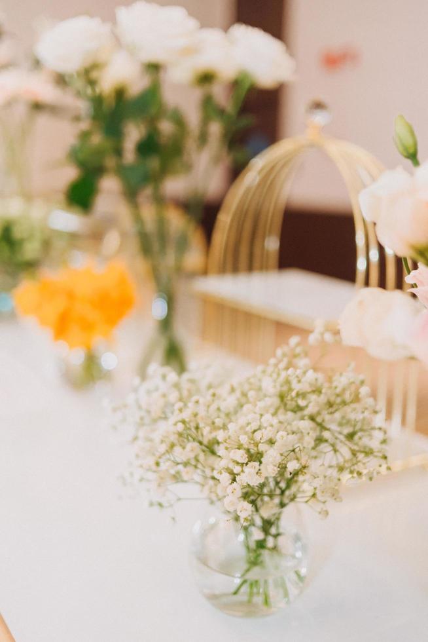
Does the round glass vase seen at (246, 567) have a width larger than 3.6cm? Return JSON.

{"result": true}

What is the maximum extent of the tall glass vase seen at (164, 277) (centimeters)? Return JSON.

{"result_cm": 18.0}

the depth at the round glass vase seen at (246, 567) (centimeters)? Return JSON.

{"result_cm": 77.4}

